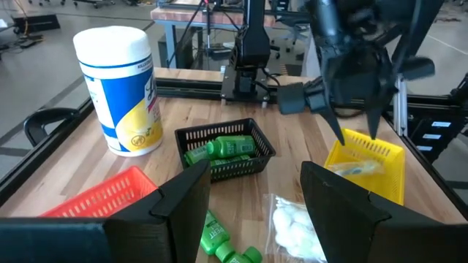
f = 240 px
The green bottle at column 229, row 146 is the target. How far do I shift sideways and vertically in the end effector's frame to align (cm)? 2.1 cm left, then 10.9 cm down.
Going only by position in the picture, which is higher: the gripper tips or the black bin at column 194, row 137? The black bin at column 194, row 137.
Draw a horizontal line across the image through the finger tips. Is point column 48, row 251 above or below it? Below.
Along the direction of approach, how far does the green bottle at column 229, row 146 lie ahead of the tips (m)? 0.289 m.
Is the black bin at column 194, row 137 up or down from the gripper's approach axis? Down.
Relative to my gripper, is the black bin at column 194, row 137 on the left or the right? Left.
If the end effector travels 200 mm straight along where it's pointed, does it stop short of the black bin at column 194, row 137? Yep.
